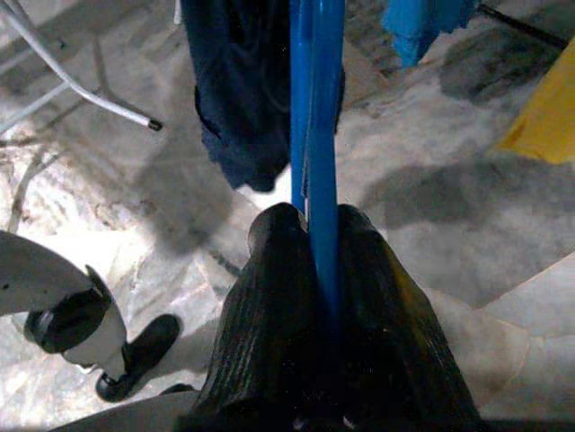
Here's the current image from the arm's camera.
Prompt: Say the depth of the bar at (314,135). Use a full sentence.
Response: The bar at (314,135) sits 7.7 centimetres from the camera.

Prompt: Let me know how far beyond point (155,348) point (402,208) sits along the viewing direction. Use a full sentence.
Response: The depth offset of point (402,208) relative to point (155,348) is 11.2 centimetres.

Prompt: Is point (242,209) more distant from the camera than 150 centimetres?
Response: no

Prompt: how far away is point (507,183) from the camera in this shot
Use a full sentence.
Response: Relative to the camera, point (507,183) sits at a depth of 82.2 centimetres.

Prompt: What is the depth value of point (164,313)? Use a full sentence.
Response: The estimated depth of point (164,313) from the camera is 75.4 centimetres.

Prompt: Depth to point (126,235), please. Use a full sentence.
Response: Looking through the camera, point (126,235) is about 84.8 centimetres away.

